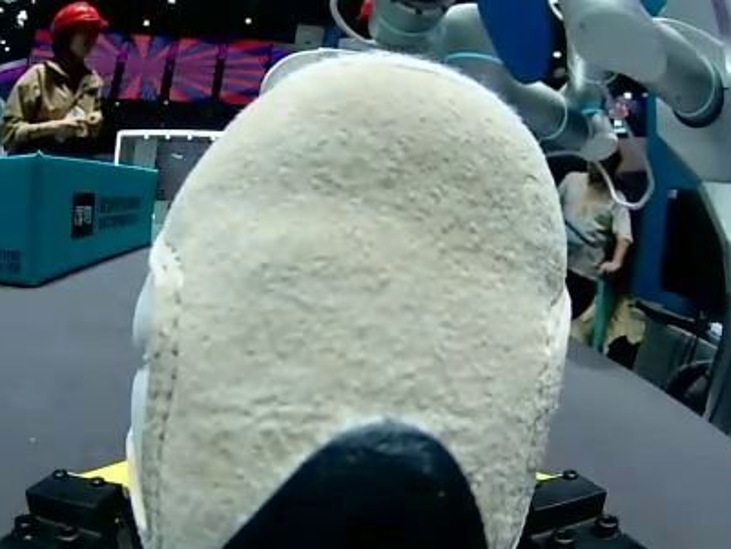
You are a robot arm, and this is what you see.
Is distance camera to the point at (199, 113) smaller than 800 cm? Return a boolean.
true

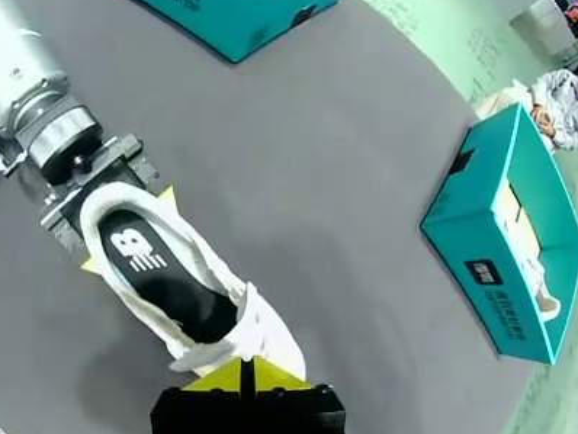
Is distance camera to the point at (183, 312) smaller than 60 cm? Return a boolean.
true

